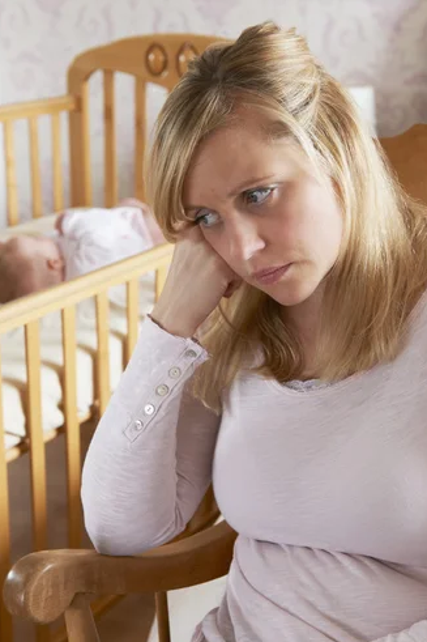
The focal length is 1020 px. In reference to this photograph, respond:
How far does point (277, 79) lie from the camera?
0.95m

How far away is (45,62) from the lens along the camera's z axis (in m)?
3.16

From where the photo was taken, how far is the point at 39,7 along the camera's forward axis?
3120 millimetres

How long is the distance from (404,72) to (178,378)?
170cm

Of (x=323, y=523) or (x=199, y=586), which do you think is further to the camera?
(x=199, y=586)

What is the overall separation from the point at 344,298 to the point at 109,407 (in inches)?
11.0

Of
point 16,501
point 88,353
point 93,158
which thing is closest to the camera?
point 88,353

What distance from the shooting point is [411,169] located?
1.42m

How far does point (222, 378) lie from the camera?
111 centimetres

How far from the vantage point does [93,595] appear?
1096mm

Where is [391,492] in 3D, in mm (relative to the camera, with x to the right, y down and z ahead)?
(164, 158, 940)

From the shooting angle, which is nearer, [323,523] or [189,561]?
[323,523]

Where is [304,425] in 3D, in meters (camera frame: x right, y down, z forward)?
(0.09, 0.10, 1.02)

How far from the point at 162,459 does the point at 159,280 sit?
32.8 inches

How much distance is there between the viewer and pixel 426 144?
4.71ft

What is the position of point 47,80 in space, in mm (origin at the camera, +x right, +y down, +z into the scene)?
(-512, -742, 3179)

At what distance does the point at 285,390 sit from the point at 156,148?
28 cm

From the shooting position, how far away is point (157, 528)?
44.9 inches

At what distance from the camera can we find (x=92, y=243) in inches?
88.0

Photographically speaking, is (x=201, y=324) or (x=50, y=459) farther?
(x=50, y=459)

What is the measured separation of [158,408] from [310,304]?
0.63 ft

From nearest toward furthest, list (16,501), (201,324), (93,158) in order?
(201,324) → (16,501) → (93,158)

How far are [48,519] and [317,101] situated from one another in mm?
1540
